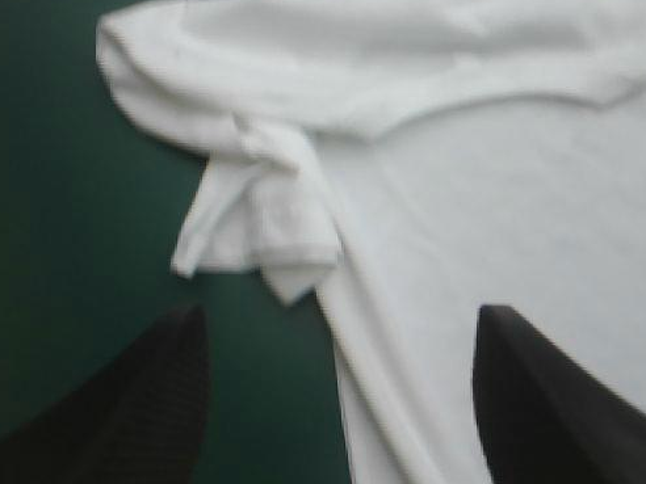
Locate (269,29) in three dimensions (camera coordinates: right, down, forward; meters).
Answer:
(-0.031, -0.124, 0.370)

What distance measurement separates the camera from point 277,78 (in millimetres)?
364

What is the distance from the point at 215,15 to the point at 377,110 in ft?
0.36

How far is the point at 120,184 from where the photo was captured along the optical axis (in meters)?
0.35

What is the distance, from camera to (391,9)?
0.37m

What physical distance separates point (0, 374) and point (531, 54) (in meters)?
0.33

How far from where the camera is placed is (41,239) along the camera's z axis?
344 millimetres

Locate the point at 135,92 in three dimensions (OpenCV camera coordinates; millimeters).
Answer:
(-105, -84, 361)

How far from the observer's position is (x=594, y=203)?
351mm

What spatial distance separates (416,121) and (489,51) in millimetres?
62

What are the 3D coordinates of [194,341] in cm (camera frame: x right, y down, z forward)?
(-2.1, 1.6, 11.0)

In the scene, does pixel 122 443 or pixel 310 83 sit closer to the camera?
pixel 122 443

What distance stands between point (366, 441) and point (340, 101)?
0.18 metres

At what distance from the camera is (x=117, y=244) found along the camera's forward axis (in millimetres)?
344

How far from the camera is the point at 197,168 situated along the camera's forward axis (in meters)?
0.35

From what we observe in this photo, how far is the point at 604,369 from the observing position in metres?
0.34

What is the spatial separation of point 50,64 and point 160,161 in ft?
0.28

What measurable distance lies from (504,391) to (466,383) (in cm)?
23.8

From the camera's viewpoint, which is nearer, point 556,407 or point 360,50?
point 556,407

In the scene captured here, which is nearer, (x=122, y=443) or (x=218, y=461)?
(x=122, y=443)

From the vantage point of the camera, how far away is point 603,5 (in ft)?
1.23
